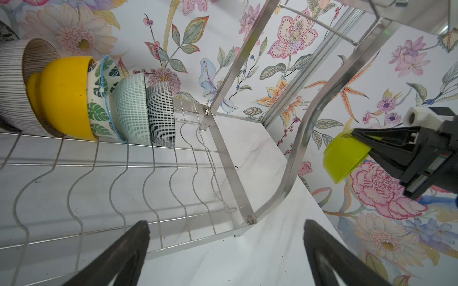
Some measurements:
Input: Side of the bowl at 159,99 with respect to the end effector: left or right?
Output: Left
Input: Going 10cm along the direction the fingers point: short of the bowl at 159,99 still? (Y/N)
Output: Y
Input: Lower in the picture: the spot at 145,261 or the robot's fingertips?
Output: The spot at 145,261
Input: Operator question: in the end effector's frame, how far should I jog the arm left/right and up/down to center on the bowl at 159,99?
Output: 10.0cm left, 3.0cm up
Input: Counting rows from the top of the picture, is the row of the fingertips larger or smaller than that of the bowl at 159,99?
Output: Larger
